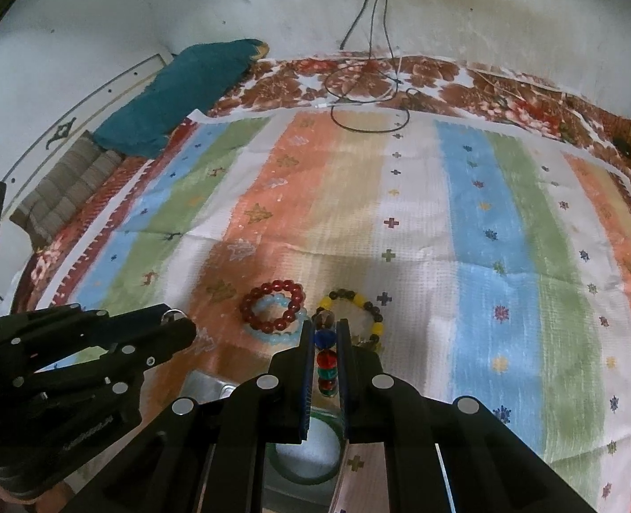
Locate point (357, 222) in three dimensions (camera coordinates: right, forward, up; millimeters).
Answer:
(55, 356, 44)

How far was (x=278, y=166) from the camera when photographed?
457 millimetres

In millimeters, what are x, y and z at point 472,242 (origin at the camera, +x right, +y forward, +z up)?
(199, 307, 19)

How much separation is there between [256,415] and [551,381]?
1.005 ft

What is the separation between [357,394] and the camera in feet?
0.233

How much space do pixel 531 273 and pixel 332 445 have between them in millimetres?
303

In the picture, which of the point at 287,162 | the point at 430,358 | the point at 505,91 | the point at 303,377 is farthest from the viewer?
the point at 505,91

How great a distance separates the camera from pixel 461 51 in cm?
59.3

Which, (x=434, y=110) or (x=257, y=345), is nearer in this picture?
(x=257, y=345)

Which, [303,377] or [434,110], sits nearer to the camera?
[303,377]

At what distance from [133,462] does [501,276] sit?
13.86 inches

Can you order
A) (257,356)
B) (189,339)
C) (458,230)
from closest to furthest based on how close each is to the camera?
(189,339)
(257,356)
(458,230)

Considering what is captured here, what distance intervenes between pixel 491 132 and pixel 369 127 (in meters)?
0.282

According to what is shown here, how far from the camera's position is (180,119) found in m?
0.634

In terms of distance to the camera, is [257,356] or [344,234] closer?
[257,356]

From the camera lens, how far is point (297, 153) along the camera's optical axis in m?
0.475

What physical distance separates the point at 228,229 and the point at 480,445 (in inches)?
15.04

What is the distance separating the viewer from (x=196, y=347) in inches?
10.53

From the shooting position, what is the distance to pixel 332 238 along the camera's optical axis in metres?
0.347

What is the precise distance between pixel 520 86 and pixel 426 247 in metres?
0.735

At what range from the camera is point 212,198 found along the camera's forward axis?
1.423ft

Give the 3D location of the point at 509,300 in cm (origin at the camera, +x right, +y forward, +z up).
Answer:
(22.0, 25.2, -4.8)

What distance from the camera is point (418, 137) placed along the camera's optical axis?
468 mm
